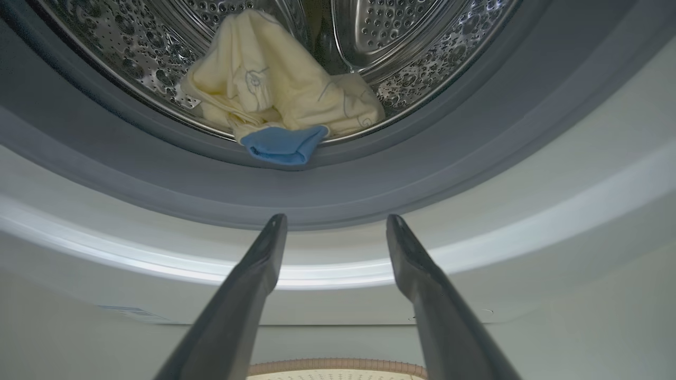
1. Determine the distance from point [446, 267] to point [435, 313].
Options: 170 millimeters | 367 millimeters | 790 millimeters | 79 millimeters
170 millimeters
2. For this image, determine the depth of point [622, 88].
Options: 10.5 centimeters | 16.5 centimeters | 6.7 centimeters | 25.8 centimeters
10.5 centimeters
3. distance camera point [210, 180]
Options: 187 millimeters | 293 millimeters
187 millimeters
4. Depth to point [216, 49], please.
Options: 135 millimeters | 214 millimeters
214 millimeters
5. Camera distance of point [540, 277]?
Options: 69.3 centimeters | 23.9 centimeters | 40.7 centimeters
23.9 centimeters
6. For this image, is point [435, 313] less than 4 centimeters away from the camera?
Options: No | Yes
No
